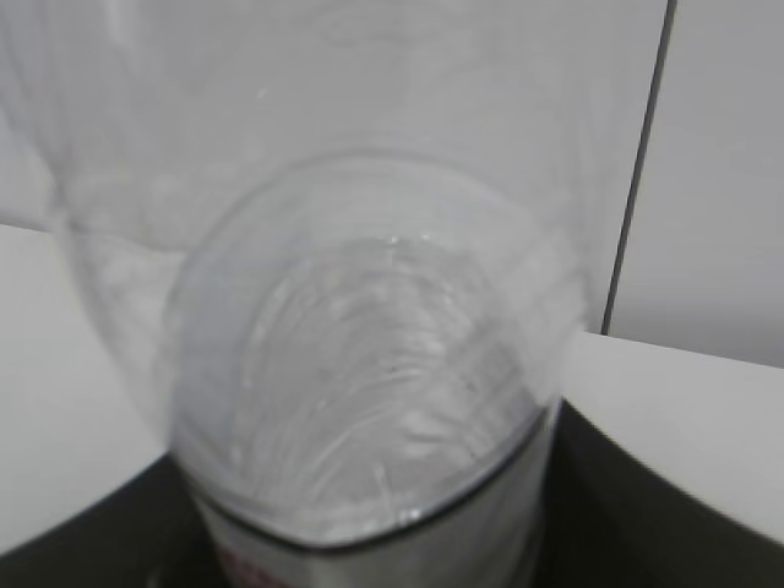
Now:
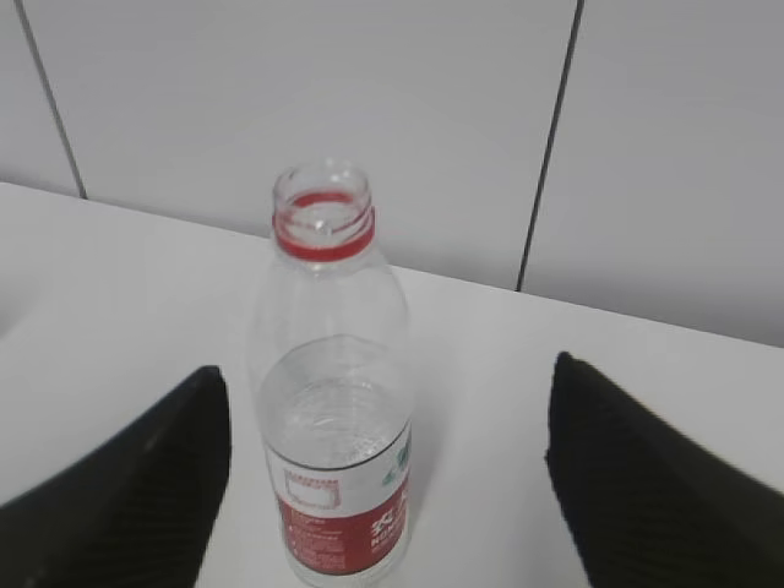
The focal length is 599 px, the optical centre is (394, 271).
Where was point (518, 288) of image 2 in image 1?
[604, 330]
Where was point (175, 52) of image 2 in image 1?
[140, 39]
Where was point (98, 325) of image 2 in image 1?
[32, 395]
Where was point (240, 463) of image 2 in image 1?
out of view
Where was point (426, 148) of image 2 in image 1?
[467, 142]
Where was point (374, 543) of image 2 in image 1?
out of view
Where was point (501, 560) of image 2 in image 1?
out of view
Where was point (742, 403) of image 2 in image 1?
out of view
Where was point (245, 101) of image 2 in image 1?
[229, 97]
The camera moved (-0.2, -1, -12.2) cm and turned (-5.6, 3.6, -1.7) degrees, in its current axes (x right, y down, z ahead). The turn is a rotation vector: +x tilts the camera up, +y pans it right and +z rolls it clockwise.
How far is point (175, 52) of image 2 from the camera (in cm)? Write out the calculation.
Same point in image 1: (140, 39)
Lens distortion: small
Corrected for the turn = (140, 39) rotated by (5.6, -3.6, 1.7) degrees = (90, -48)
Parallax in y = -48 - 52 = -100 px
Pixels from centre = -48 - 271 = -319 px
Depth = (focal length * move down - pixels from centre * move ahead) / parallax = (599 * (-1) - (-319) * (-12.2)) / (-100) = (-599 - 3891.8) / (-100) = -4490.8 / (-100) = 44.9 cm
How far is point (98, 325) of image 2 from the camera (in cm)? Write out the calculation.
Same point in image 1: (32, 395)
Lens distortion: small
Corrected for the turn = (32, 395) rotated by (5.6, -3.6, 1.7) degrees = (-18, 327)
Parallax in x = -18 - 98 = -116 px
Pixels from centre = -18 - 394 = -412 px
Depth = (focal length * move right - pixels from centre * move ahead) / parallax = (599 * (-0.2) - (-412) * (-12.2)) / (-116) = (-119.8 - 5026.4) / (-116) = -5146.2 / (-116) = 44.4 cm
